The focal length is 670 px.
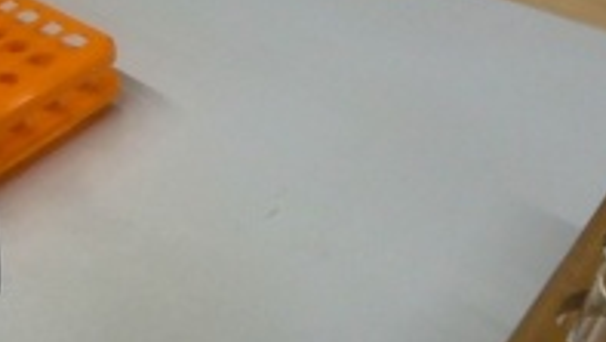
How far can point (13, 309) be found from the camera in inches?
11.09

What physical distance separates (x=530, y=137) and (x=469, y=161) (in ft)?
0.124

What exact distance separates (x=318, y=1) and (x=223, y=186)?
18.5cm

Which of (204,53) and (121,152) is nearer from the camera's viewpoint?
(121,152)

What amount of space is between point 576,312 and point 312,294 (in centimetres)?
12.8

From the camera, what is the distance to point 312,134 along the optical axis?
1.177 ft

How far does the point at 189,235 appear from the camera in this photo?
310mm

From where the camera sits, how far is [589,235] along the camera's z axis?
195 mm

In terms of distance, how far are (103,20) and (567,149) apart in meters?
0.308

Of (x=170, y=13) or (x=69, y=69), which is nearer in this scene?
(x=69, y=69)

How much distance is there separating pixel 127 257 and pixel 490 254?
0.526 feet

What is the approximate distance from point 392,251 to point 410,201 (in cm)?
3.1

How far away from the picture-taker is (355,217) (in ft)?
1.037

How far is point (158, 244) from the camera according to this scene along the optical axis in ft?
1.005

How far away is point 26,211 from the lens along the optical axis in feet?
1.060

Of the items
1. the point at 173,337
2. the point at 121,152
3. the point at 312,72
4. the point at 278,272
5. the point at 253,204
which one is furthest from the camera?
the point at 312,72

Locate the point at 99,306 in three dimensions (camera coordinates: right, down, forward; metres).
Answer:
(-0.087, 0.058, 0.283)

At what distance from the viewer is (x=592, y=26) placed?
46.0 centimetres

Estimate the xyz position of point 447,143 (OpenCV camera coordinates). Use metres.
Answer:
(0.073, -0.015, 0.350)

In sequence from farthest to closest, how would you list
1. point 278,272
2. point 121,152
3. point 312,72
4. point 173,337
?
point 312,72, point 121,152, point 278,272, point 173,337

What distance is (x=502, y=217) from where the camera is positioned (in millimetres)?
314

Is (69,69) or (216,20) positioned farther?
(216,20)

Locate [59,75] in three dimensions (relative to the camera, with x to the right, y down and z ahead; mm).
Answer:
(-123, -48, 328)
